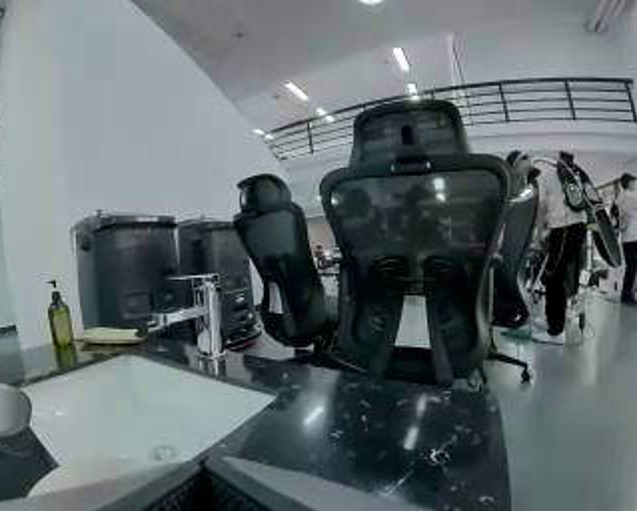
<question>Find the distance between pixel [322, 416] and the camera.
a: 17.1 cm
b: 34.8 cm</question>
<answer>b: 34.8 cm</answer>
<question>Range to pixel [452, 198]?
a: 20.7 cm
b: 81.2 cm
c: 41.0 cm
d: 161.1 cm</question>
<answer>b: 81.2 cm</answer>
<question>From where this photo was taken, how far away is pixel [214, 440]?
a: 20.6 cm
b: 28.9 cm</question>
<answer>b: 28.9 cm</answer>
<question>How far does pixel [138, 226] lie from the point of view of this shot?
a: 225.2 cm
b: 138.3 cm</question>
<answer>b: 138.3 cm</answer>
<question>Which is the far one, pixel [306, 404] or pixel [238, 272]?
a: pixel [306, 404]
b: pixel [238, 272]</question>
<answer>b: pixel [238, 272]</answer>
